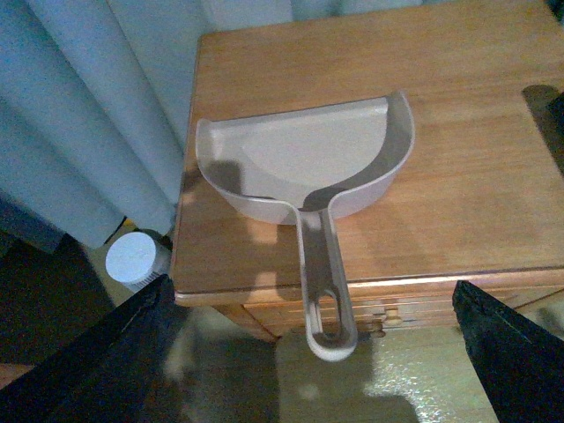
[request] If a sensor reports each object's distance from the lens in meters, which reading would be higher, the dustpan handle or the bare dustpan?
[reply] The bare dustpan.
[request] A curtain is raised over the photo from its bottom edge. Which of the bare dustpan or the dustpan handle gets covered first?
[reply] The dustpan handle.
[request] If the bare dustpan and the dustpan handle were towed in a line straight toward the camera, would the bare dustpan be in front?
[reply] No.
